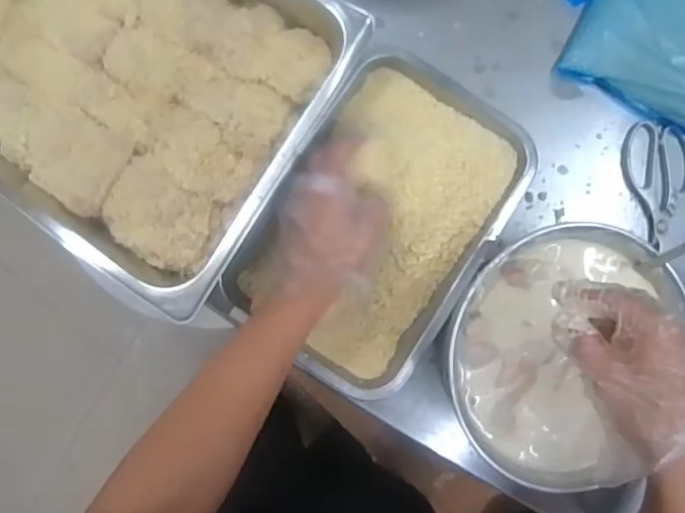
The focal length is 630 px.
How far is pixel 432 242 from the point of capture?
593 mm

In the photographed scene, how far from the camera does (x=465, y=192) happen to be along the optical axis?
596 millimetres

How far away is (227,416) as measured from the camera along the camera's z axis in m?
0.425

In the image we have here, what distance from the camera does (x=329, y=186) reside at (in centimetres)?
51.8

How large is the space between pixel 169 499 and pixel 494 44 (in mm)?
553

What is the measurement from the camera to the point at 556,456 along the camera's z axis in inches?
20.45

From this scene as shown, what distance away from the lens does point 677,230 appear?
2.046 ft

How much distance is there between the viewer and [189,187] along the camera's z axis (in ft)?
1.900

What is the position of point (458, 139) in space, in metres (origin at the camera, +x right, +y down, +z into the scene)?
(0.116, -0.117, 0.609)

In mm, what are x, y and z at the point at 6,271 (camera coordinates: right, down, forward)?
(-837, 47, 1396)

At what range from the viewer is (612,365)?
382 mm

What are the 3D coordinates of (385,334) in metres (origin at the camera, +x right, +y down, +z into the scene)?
(0.042, 0.077, 0.608)

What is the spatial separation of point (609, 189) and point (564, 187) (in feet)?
0.175

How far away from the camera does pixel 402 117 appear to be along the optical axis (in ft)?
1.977
